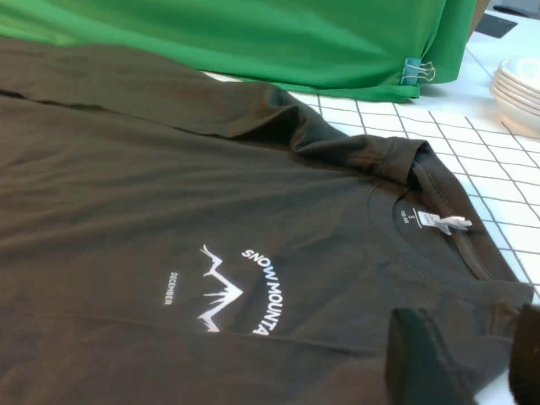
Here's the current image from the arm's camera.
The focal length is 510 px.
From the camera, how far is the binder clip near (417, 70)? 61.8 cm
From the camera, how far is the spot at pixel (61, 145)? 45.0 cm
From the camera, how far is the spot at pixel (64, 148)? 44.7 cm
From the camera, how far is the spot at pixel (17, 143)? 44.1 cm
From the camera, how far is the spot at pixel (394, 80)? 63.6 cm
